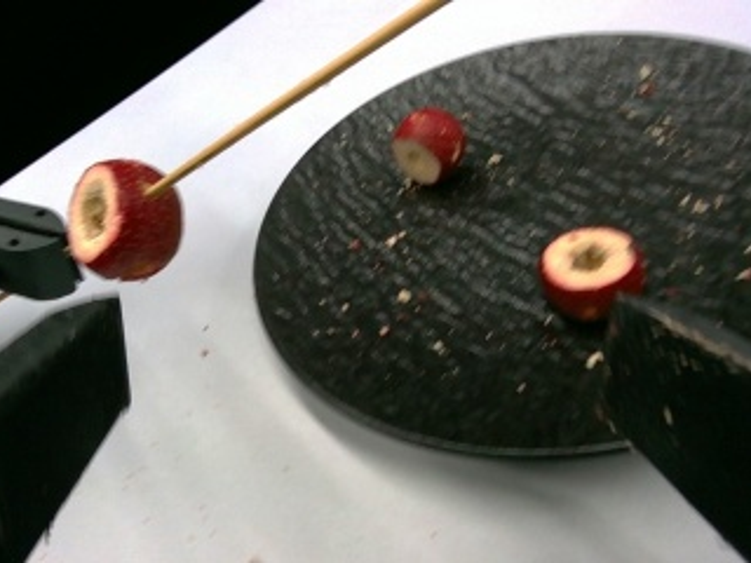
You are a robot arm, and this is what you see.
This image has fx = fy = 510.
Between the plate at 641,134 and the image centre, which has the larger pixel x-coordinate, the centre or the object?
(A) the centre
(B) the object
B

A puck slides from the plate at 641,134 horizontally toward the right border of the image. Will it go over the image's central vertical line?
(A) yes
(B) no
B

